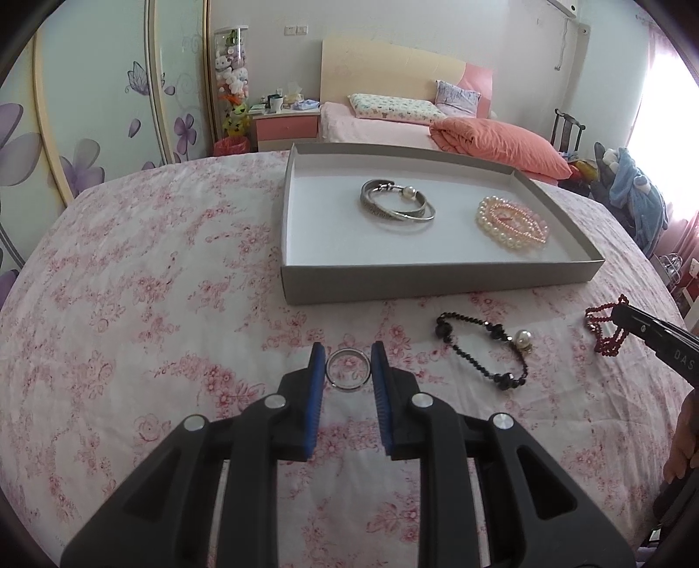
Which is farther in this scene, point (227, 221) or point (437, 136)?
point (437, 136)

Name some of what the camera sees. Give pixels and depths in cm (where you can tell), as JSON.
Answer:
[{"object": "bed", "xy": [130, 280], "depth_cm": 17.1}, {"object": "silver ring", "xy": [349, 369]}]

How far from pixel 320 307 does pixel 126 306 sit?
154 millimetres

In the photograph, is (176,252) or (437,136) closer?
(176,252)

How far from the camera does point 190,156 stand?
140.4cm

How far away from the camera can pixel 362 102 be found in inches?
59.11

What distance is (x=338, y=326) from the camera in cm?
16.4

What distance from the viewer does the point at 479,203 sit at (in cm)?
26.4

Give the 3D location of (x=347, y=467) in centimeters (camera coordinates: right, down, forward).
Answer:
(0.0, 8.9, 10.9)

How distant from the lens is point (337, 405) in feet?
0.43

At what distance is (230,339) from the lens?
0.15 metres

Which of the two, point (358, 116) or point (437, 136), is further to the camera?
point (358, 116)

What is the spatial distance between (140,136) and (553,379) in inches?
60.42

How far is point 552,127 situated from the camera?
6.453 ft

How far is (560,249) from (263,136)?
1903 millimetres

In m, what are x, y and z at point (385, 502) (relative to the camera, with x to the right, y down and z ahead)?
(0.018, 0.104, 0.097)

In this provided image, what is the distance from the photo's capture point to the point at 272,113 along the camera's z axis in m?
1.52

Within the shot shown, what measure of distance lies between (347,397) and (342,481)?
0.05 meters
